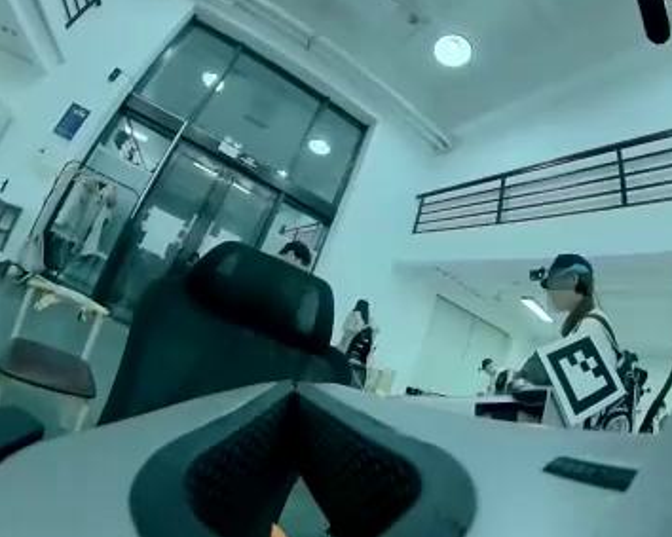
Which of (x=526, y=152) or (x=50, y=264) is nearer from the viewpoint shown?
(x=50, y=264)

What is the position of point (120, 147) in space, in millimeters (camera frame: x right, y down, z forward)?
(-2737, -1518, 2866)

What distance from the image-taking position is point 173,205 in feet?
10.634

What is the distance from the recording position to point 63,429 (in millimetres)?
958

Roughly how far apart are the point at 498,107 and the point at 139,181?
219.59 inches

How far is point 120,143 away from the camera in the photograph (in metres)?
2.864

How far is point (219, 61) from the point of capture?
11.266ft

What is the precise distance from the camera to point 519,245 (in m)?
3.190

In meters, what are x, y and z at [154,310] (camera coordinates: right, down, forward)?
(-0.405, 0.103, 0.576)

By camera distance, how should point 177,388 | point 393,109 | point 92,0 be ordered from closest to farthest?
point 177,388 → point 92,0 → point 393,109

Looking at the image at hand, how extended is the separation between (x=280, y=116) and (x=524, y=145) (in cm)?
363.9

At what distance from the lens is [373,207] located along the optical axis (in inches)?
176.50

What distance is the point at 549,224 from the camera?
2937 mm

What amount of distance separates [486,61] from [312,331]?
5336mm

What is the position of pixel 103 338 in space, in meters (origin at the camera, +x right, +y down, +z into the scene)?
(-2.469, 0.832, 2.520)

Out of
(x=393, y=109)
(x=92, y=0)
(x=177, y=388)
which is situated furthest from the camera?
(x=393, y=109)

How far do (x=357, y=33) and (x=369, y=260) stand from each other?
383.1cm

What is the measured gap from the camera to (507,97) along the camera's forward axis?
3967 mm

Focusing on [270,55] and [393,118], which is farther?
[393,118]

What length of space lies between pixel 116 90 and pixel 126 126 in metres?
0.497

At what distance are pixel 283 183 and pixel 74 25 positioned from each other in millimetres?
3728

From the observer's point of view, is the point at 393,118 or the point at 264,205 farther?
the point at 393,118

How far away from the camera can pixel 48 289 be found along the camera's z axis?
0.909 metres
